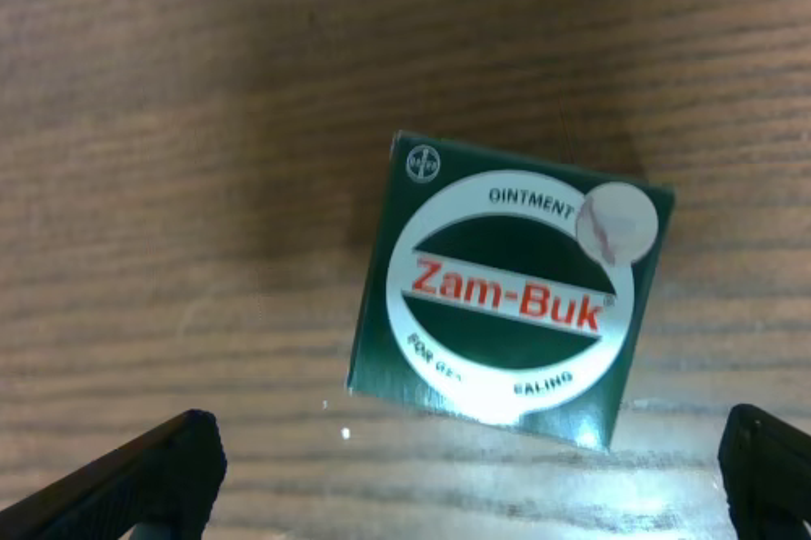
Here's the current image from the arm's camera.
Query: With the gripper opened to 3 cm, will the green box fit between the fingers?
Result: Nope.
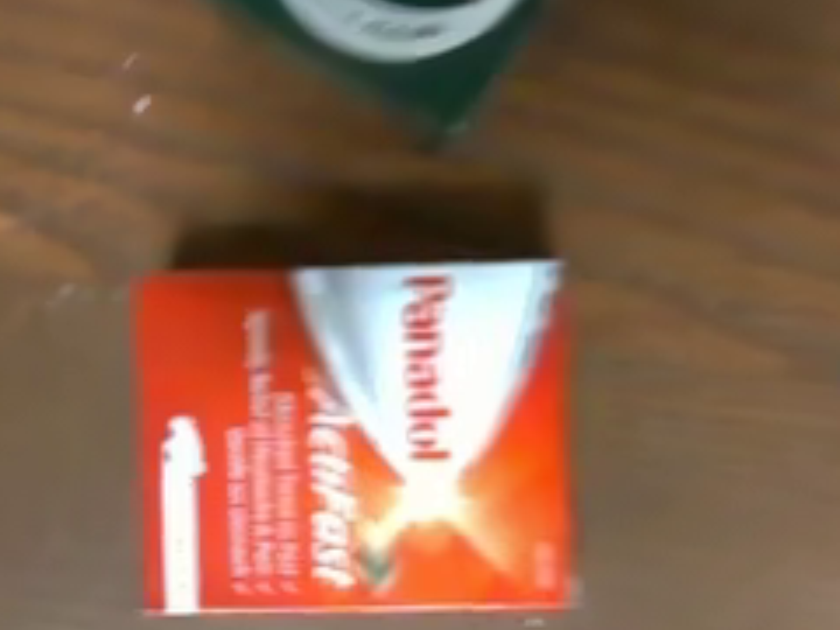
Query: With the gripper opened to 10 cm, will the red Panadol box fit between the fingers?
Result: Yep.
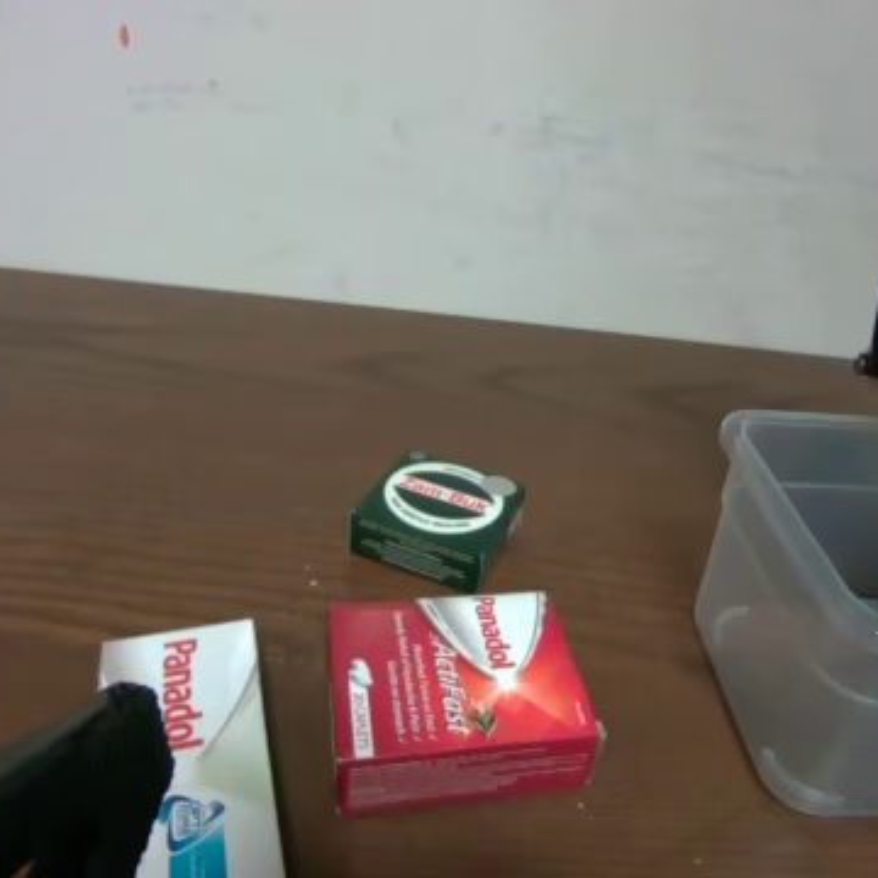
Query: With the gripper opened to 5 cm, will the red box at (464, 723) fit between the fingers?
Result: Nope.
